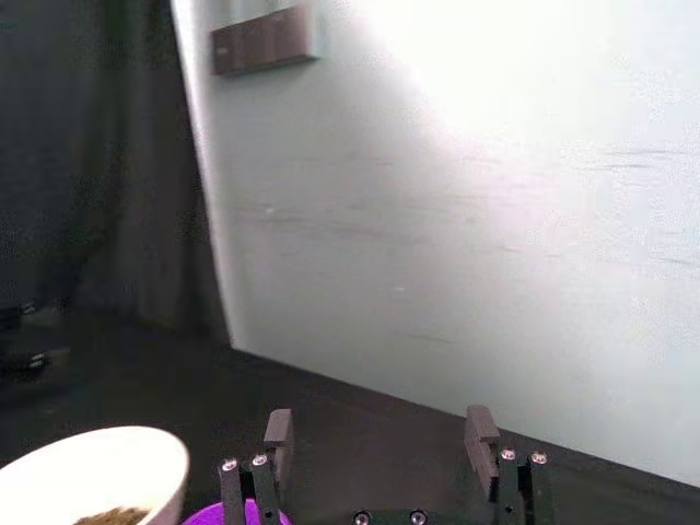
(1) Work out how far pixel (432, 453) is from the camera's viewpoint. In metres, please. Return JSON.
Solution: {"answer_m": 0.422}
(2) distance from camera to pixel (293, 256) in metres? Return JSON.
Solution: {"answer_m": 0.941}
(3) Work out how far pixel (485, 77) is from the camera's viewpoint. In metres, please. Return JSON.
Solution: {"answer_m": 0.660}
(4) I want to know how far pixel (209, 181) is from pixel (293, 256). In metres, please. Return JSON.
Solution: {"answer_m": 0.302}
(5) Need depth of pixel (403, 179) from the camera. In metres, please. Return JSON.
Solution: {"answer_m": 0.767}
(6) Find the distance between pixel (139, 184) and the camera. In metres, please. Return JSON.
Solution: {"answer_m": 0.946}
